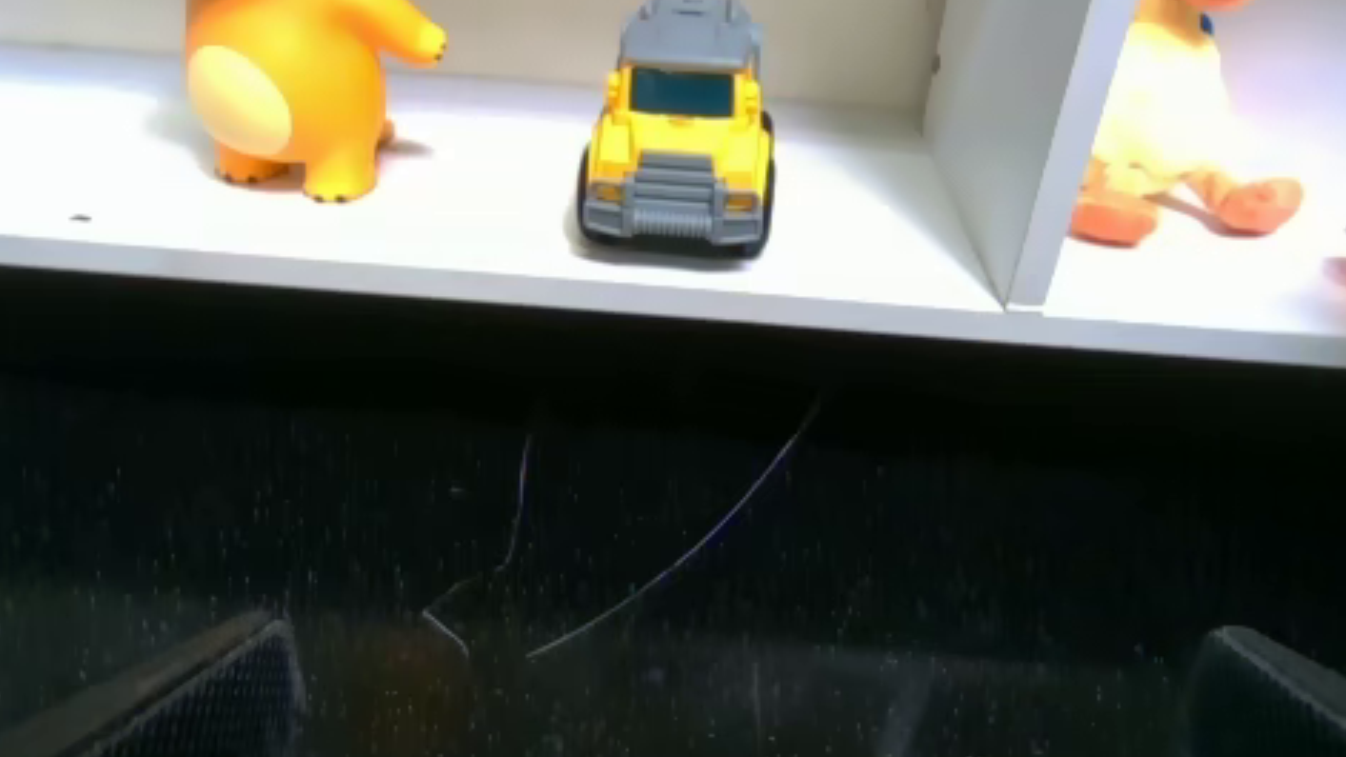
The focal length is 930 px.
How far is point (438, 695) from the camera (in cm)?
27.1
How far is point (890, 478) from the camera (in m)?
0.366
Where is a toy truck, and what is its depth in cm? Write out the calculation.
Location: (678, 172)
Edge pixels: (604, 114), (772, 128)
Apparent size = √((772 − 604)² + (128 − 114)²) = 169 px
Physical size ≈ 5.3 cm
Distance = focal length × physical size / apparent size = 930 × 5.3 / 169 = 29.2 cm
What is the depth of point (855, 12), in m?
0.422
